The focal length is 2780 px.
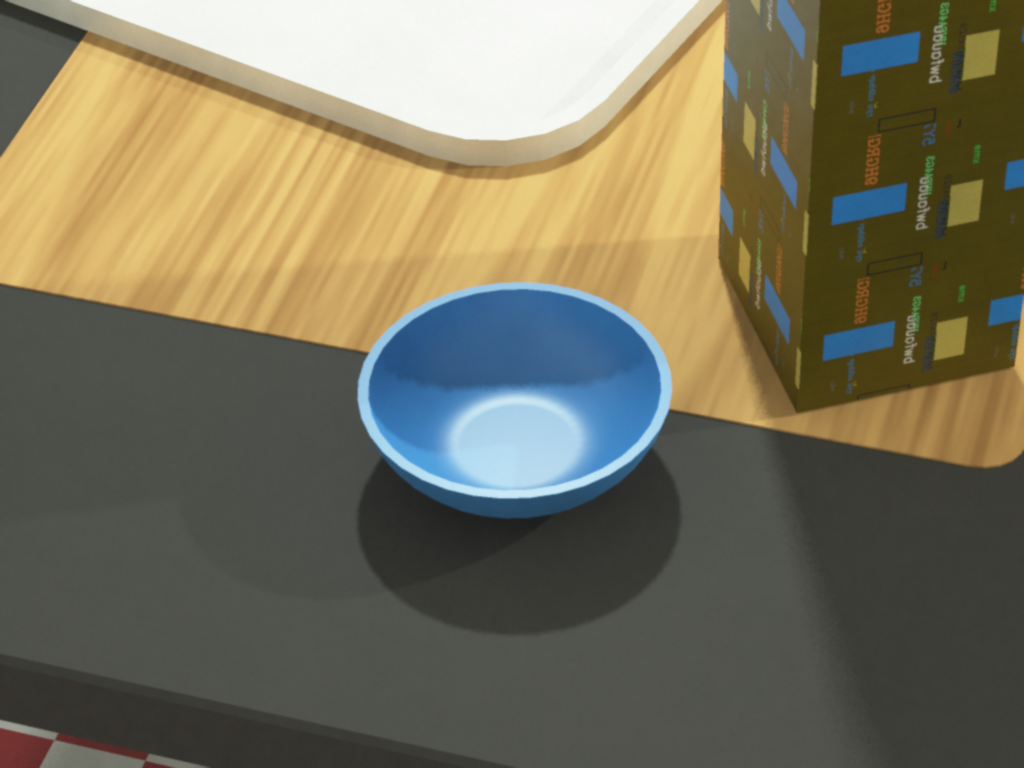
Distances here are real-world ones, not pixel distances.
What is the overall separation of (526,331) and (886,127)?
5.27 inches

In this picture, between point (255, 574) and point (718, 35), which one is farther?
point (718, 35)

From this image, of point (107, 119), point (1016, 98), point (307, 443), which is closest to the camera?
point (1016, 98)

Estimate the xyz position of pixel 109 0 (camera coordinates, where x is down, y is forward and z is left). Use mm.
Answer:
(-133, 968, 140)

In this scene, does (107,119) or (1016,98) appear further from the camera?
(107,119)

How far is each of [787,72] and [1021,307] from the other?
4.42 inches

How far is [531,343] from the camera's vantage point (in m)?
0.83

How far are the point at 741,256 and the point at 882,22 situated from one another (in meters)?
0.13

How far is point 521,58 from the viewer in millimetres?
949

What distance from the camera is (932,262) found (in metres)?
0.80

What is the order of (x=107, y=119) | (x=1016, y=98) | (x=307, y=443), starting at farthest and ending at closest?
(x=107, y=119) > (x=307, y=443) > (x=1016, y=98)

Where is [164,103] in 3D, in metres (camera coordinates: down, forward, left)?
(-0.095, 0.942, 0.118)

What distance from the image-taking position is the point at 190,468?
0.81 m

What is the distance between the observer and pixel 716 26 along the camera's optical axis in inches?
37.98

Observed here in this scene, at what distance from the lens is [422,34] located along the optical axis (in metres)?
0.96

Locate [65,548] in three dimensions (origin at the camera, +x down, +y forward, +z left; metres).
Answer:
(0.047, 0.793, 0.127)

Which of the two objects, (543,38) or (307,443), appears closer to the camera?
(307,443)

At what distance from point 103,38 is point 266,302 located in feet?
0.51

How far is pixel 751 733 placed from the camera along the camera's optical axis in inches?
28.98

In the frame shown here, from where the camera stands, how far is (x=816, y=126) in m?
0.75

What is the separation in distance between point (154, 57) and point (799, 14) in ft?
0.98

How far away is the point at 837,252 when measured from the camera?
78.2 cm

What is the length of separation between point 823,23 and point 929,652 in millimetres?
172
